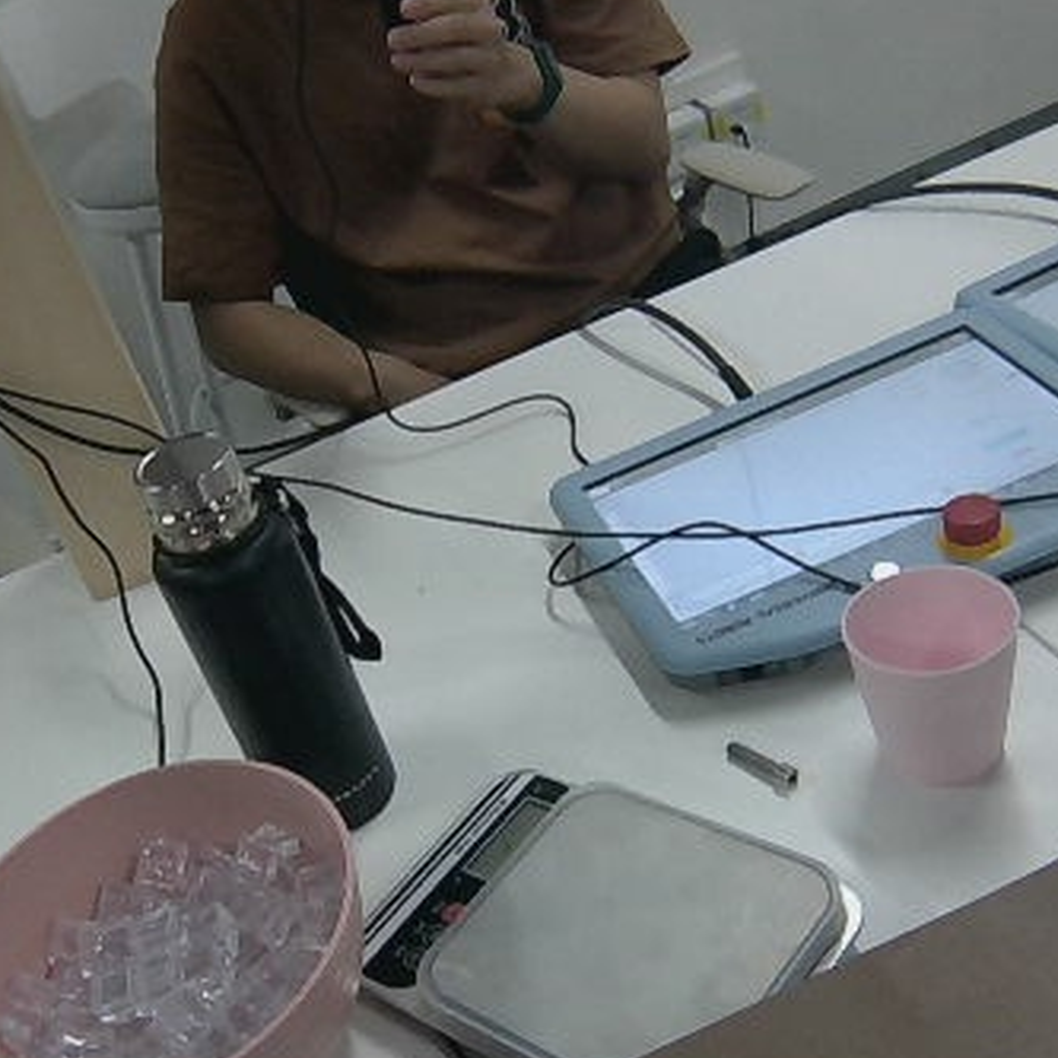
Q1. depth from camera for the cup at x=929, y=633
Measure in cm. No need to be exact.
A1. Roughly 69 cm.

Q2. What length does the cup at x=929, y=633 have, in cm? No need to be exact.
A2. Roughly 10 cm.

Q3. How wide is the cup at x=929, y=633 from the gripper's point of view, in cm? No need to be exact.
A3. Roughly 6 cm.

